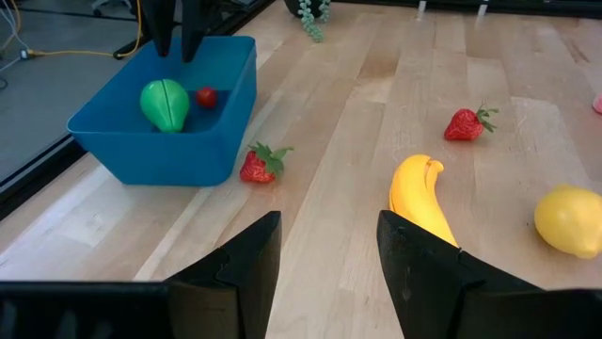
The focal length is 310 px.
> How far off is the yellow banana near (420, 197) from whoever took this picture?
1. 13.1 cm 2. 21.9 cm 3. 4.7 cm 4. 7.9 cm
2
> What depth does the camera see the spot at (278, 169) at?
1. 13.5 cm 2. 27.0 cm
2
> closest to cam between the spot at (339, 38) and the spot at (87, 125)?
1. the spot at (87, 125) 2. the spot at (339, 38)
1
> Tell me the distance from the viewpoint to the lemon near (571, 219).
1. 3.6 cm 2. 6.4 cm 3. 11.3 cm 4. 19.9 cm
4
